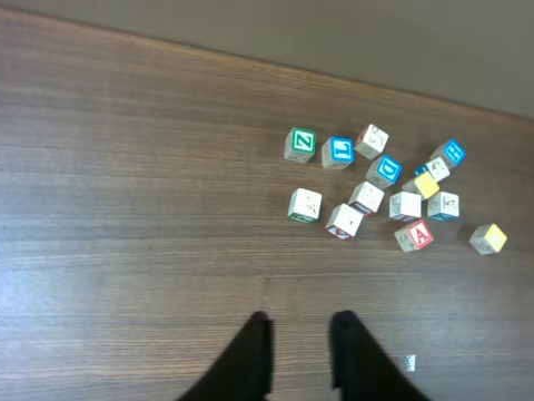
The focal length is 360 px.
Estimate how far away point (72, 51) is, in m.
0.409
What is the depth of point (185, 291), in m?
0.380
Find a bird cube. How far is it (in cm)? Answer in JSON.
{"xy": [487, 240], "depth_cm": 49.2}
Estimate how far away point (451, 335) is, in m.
0.470
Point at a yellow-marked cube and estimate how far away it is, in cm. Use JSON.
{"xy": [421, 185], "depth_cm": 47.7}
